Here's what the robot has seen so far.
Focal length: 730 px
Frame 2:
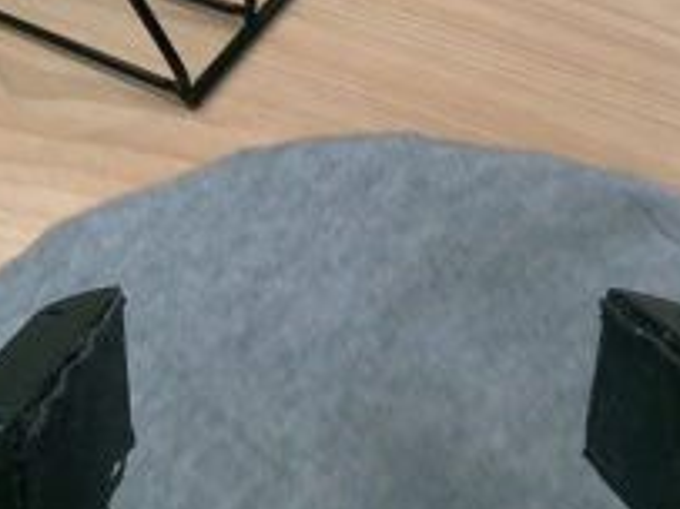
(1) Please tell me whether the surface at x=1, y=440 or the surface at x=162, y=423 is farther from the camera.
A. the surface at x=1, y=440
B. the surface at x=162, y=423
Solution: B
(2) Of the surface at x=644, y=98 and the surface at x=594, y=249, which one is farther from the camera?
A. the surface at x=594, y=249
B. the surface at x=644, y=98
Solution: B
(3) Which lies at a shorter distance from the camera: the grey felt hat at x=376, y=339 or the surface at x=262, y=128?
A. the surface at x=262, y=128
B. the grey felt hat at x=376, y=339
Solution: B
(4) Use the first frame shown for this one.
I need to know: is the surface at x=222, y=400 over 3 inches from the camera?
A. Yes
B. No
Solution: A
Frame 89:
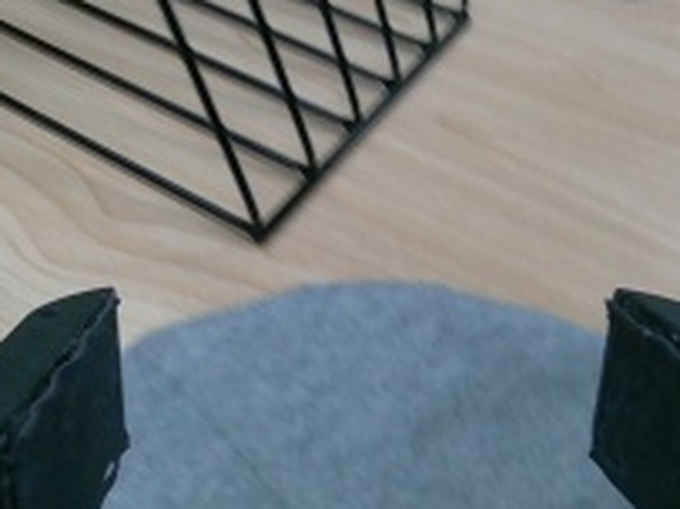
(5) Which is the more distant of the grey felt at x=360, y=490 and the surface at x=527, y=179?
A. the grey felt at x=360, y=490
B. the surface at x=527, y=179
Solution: B
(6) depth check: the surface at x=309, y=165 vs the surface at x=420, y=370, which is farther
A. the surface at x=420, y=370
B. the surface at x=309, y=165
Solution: B
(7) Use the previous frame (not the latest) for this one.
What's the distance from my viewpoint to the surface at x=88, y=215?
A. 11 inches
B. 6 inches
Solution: B
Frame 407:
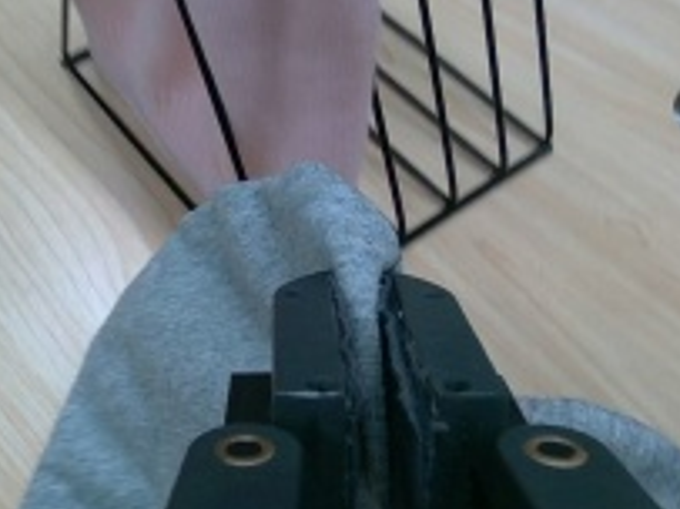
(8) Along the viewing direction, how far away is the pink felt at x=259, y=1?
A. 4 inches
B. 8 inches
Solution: B
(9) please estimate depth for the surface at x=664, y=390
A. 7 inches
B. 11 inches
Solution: B
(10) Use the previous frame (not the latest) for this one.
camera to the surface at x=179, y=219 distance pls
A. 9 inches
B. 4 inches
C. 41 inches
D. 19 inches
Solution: A
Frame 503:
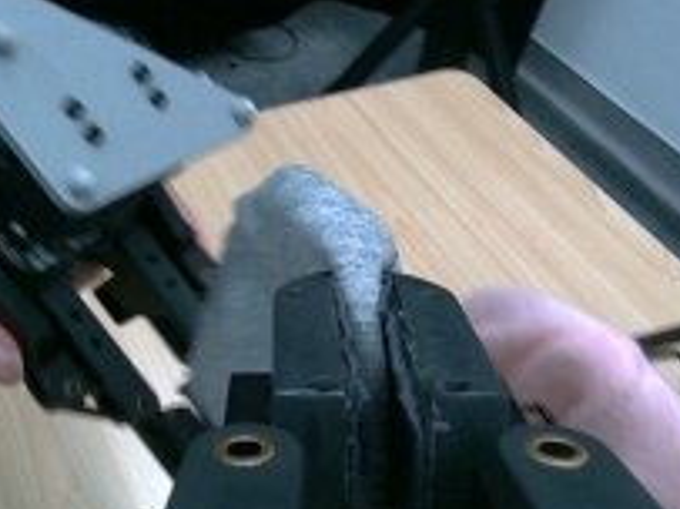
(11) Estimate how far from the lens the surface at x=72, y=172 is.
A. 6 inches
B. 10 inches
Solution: A
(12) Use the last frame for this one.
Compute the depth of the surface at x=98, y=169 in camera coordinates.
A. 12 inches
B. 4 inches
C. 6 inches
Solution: C
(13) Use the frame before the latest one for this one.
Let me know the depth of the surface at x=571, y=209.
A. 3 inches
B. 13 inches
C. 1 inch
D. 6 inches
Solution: B
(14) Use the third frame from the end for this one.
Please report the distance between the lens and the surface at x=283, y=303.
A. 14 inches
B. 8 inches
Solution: B
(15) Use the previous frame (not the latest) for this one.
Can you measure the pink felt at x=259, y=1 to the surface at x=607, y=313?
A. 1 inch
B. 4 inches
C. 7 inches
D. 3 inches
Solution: C
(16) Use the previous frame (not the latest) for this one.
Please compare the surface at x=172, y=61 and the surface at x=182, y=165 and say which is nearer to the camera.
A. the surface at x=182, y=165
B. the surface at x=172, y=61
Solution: B
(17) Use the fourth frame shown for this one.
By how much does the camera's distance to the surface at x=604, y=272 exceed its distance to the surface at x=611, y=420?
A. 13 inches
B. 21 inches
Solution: A
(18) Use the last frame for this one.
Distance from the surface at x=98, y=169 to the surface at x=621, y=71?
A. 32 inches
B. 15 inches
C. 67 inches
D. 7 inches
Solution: C
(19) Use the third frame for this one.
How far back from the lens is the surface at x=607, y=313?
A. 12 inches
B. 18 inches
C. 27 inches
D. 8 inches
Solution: A
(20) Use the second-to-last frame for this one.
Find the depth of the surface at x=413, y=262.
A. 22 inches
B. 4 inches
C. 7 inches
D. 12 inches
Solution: D
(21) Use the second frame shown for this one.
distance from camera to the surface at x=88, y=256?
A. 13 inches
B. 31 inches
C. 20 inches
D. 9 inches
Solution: D
